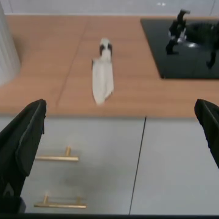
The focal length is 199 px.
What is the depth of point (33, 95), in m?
0.359
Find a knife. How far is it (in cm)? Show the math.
Pixel: (103, 76)
Edge pixels: (92, 71), (112, 71)
Span in the image = 112 - 92 = 20 px
Physical span ~ 4.2 cm
Depth = focal length * physical span / span in the image = 199 * 4.2 / 20 = 41.8 cm
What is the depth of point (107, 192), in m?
0.604
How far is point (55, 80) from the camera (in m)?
0.399
